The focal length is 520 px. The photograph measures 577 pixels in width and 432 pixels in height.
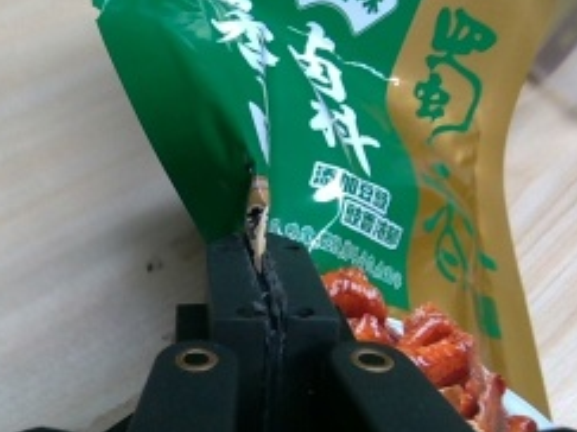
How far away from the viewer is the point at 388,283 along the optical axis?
159 millimetres

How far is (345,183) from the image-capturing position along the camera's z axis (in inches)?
6.09

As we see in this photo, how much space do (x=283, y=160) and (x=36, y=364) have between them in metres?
0.09

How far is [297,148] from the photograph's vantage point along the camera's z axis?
5.78 inches

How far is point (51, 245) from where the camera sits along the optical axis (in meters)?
0.16

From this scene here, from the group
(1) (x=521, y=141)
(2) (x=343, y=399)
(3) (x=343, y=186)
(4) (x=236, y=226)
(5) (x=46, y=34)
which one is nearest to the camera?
(2) (x=343, y=399)

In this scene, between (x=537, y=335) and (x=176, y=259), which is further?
(x=537, y=335)

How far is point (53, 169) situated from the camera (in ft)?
0.57

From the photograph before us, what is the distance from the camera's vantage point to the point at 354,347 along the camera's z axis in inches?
3.04

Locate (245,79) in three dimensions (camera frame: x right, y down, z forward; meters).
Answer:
(-0.011, -0.033, 0.127)

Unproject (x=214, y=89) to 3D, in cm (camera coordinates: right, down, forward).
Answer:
(-1.7, -2.8, 11.4)

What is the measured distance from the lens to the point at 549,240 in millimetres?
212

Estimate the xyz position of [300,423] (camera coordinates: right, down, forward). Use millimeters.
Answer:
(2, 33, 81)

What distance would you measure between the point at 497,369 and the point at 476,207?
0.06 m

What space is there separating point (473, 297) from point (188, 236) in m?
0.10

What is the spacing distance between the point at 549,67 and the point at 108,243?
202 millimetres

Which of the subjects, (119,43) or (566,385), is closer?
(119,43)

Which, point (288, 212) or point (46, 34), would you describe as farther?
point (46, 34)

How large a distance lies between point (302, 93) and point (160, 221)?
64 millimetres

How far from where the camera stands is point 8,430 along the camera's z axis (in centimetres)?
13.0

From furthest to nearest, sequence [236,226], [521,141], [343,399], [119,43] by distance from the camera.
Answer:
[521,141] → [236,226] → [119,43] → [343,399]

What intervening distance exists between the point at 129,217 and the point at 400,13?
113 mm

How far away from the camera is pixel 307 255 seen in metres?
0.10
